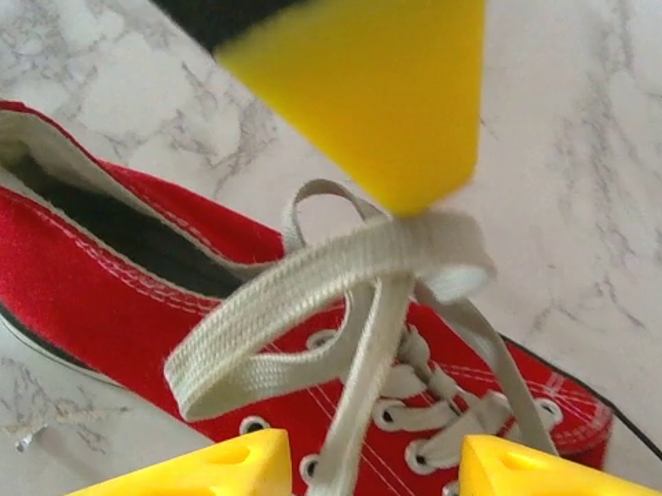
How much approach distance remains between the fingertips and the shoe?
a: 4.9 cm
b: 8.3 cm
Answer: a: 4.9 cm
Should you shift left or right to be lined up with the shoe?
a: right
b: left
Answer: b: left
